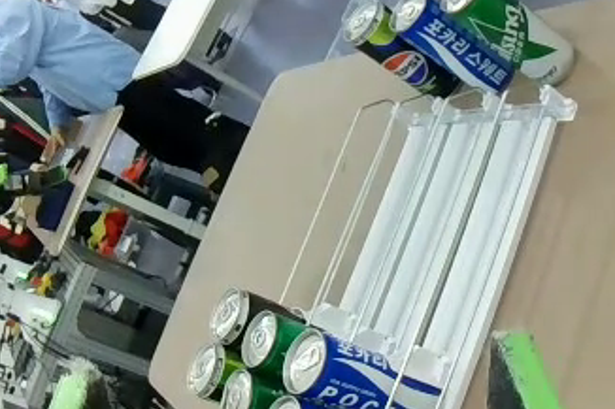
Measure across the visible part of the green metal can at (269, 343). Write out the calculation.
True span ≈ 5.3 cm
Endpoints: (256, 372), (282, 315)
Span in the image = √((282 - 256)² + (372 - 315)²) = 63 px
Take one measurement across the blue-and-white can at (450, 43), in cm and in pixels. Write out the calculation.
True span ≈ 13.6 cm
Endpoints: (398, 3), (506, 86)
Span in the image = √((506 - 398)² + (86 - 3)²) = 136 px
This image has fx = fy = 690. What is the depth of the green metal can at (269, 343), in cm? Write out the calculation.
Depth = focal length · true span / span in the image = 690 · 5.3 / 63 = 58.0 cm
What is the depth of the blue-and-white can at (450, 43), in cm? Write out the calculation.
Depth = focal length · true span / span in the image = 690 · 13.6 / 136 = 69.0 cm
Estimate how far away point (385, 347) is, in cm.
64.2
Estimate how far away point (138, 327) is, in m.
2.847
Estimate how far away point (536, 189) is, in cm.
59.5
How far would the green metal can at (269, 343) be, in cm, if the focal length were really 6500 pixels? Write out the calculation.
Depth = focal length · true span / span in the image = 6500 · 5.3 / 63 = 546.8 cm
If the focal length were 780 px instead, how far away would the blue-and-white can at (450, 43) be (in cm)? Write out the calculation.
Depth = focal length · true span / span in the image = 780 · 13.6 / 136 = 78.0 cm
